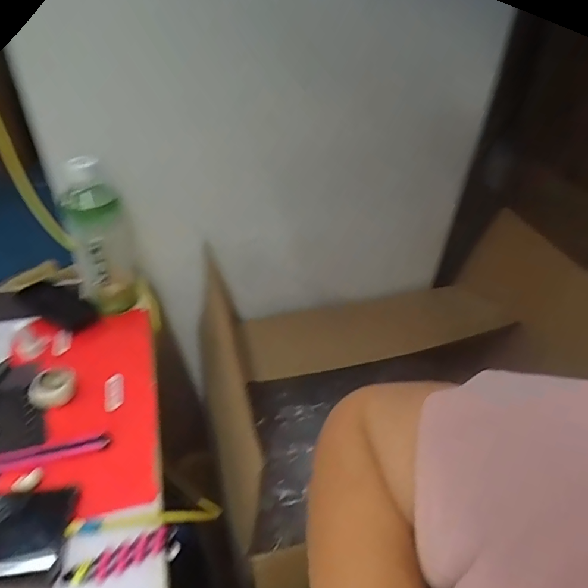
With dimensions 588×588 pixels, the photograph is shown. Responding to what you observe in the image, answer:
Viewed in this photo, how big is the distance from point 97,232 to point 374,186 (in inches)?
19.75

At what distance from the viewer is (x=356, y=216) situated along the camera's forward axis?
0.914m

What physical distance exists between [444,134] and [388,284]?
0.435 metres

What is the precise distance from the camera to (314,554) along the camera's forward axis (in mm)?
295

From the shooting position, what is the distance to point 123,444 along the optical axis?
457mm

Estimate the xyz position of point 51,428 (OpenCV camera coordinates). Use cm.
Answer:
(-25.5, 14.1, 47.5)

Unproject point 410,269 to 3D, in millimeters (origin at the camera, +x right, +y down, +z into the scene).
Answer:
(260, -54, 1010)

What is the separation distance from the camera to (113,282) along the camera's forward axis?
22.18 inches

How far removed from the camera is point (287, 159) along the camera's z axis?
0.858 meters

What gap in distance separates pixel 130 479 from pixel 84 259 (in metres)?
0.270

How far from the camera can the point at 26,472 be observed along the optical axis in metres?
0.425

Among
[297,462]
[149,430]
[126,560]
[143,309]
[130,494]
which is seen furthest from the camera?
[297,462]

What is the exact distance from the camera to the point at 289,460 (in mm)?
731

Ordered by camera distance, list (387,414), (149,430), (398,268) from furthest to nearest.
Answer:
(398,268), (149,430), (387,414)

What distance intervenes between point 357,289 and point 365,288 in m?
0.019

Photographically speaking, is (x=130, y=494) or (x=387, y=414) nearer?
(x=387, y=414)

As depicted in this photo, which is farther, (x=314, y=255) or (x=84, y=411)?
(x=314, y=255)

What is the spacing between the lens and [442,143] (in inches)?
29.26

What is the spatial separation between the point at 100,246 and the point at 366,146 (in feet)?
1.477

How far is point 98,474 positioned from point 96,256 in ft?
0.822

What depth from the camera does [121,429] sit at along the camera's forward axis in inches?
18.45

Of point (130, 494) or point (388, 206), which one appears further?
point (388, 206)

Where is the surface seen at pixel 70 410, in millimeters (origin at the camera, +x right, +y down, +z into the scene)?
(-243, 127, 491)
